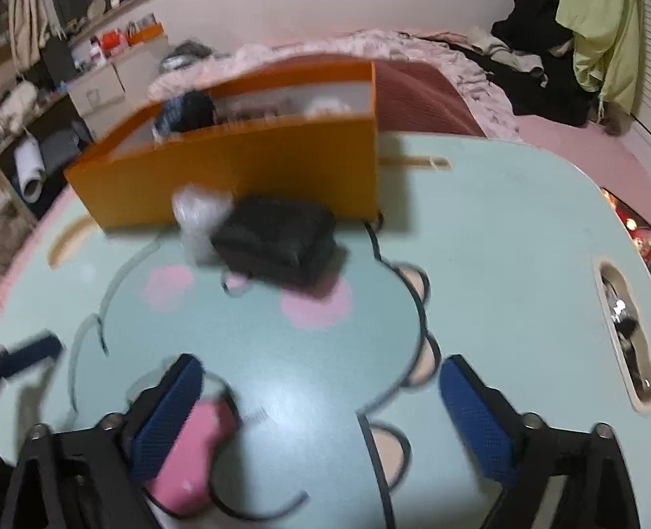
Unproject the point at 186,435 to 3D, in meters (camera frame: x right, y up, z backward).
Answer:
(-0.062, -0.076, -0.108)

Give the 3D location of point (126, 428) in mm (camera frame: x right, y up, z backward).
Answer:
(-53, -44, -58)

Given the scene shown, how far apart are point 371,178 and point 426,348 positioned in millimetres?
88

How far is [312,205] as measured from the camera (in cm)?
15.0

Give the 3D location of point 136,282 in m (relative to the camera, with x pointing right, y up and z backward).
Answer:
(-0.125, -0.011, -0.171)

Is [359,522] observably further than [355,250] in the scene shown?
No

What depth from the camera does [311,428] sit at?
10.7 centimetres

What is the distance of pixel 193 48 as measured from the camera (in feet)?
3.44

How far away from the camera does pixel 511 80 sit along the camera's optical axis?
676mm

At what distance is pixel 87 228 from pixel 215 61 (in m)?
1.05

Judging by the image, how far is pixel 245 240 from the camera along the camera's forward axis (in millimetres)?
139

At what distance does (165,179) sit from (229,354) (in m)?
0.11

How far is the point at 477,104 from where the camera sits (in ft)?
1.84

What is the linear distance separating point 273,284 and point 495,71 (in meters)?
1.04

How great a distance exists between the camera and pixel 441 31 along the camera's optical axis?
91.9cm

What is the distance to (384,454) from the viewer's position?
9.7 centimetres

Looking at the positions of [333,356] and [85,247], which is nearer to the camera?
[333,356]

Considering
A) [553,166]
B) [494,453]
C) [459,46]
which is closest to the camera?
[494,453]

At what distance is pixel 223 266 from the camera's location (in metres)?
0.17

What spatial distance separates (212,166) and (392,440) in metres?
0.16

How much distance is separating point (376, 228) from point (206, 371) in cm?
12.0

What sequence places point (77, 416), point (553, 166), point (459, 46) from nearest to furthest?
point (77, 416), point (553, 166), point (459, 46)
